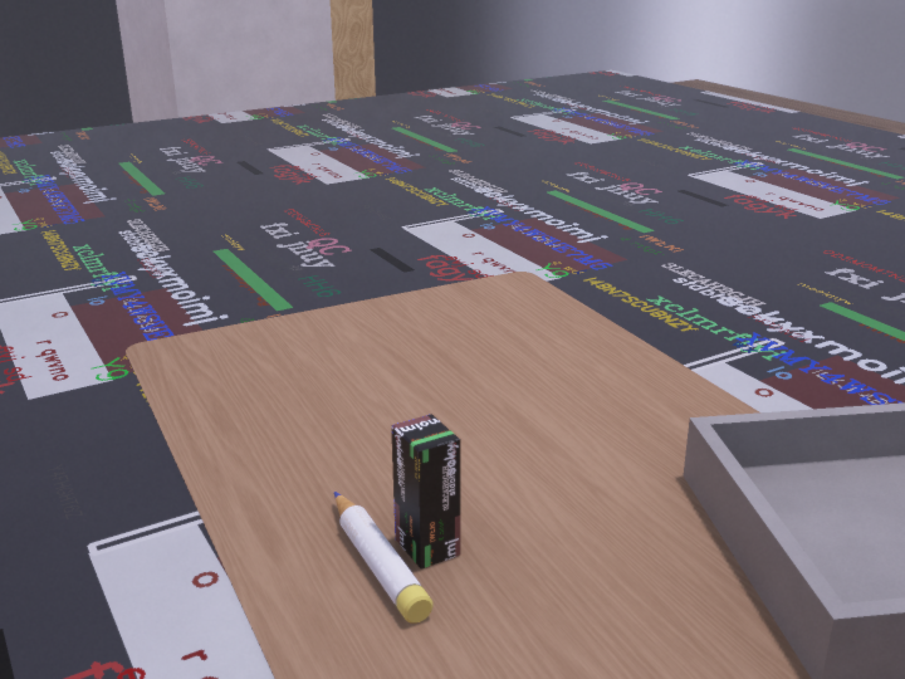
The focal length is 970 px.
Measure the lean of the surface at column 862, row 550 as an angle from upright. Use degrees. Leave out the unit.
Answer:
90
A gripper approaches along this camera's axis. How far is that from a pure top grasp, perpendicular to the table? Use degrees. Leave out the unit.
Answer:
65
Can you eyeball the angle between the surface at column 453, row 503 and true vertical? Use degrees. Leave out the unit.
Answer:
0
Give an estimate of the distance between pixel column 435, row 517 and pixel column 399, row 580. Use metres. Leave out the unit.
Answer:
0.029
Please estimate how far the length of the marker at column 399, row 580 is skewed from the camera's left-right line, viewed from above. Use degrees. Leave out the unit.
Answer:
63
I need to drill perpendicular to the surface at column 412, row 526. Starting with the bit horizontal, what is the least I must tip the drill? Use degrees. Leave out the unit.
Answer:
0
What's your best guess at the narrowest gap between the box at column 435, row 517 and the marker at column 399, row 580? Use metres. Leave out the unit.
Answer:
0.006
